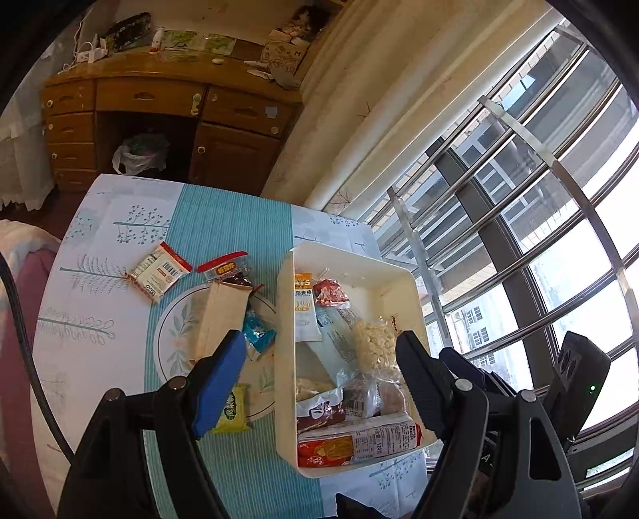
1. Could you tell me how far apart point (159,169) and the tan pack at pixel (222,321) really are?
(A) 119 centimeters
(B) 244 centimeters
(A) 119 centimeters
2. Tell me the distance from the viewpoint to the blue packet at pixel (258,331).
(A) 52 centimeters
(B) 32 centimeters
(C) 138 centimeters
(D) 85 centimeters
(B) 32 centimeters
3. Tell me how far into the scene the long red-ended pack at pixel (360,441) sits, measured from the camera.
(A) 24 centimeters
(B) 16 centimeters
(A) 24 centimeters
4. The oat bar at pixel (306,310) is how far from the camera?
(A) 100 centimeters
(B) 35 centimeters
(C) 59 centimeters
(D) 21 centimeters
(B) 35 centimeters
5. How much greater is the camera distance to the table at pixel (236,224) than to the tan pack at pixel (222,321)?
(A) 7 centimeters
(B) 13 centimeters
(B) 13 centimeters
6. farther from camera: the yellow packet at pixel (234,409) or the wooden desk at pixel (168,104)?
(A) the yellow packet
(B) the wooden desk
(B) the wooden desk
